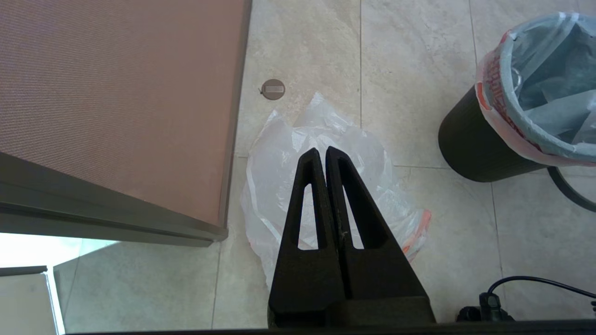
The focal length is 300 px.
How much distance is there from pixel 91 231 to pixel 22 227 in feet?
0.215

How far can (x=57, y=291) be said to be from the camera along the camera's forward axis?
0.622 metres

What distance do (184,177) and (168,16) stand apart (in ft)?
0.646

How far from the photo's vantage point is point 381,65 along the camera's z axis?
83.5cm

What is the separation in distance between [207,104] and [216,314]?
1.371 ft

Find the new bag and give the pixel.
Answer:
(279, 186)

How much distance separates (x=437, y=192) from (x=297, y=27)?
58.2 cm

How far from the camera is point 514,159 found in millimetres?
570

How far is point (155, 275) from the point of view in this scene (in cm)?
63.5

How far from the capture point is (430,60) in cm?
84.8

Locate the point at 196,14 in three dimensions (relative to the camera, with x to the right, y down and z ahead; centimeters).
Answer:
(-14.5, -22.2, 43.5)

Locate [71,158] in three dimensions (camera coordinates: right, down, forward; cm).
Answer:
(-15.1, -0.8, 20.3)

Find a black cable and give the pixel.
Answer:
(536,279)

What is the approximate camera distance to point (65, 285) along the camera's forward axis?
2.052 feet

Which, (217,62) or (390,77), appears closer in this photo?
(217,62)

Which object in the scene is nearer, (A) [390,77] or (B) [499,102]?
(B) [499,102]

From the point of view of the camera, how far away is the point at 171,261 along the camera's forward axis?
643mm

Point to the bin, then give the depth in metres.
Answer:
(470, 144), 0.642 metres

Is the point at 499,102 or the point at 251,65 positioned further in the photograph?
the point at 251,65

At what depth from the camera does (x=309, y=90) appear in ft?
2.613
